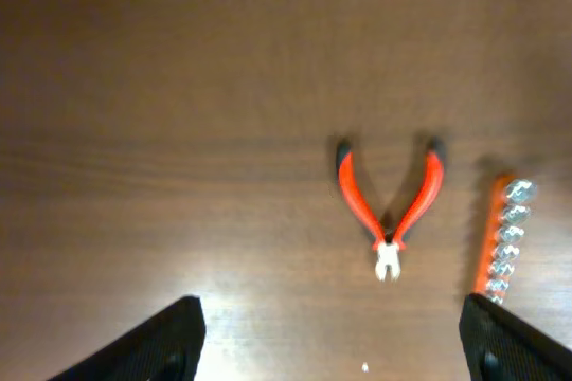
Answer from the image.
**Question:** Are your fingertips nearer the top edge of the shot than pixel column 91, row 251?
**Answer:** no

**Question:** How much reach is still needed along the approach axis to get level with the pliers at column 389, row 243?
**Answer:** 15.0 cm

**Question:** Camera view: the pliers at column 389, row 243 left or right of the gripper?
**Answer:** right

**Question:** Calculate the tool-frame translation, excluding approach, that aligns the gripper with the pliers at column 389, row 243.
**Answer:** right 4.3 cm, down 8.1 cm

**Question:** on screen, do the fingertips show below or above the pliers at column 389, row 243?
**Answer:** below

